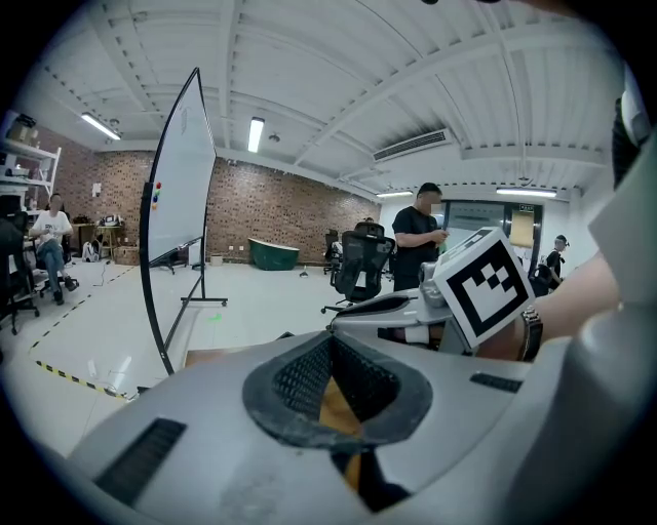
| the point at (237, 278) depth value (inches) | 102.7 |
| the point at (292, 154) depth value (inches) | 135.8 |
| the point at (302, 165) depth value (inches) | 151.1 |
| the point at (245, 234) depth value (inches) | 138.3 |
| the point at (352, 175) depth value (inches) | 155.1 |
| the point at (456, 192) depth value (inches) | 139.8 |
